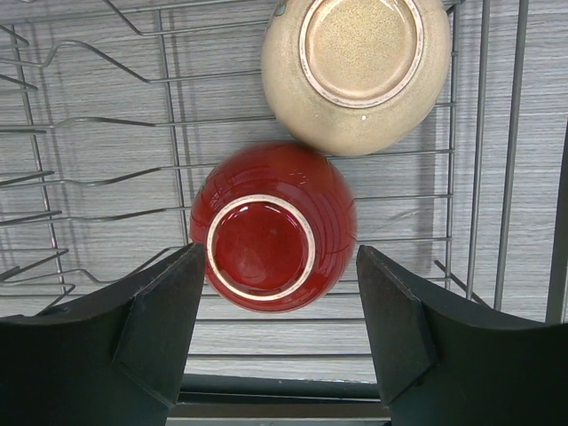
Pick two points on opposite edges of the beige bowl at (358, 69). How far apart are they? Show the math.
Actual size: about 10.0 cm
Edge pixels: (262, 78), (445, 78)
Size in the image = 445 - 262 = 183 px
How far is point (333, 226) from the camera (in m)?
0.197
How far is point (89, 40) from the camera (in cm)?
25.8
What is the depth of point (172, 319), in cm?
10.8
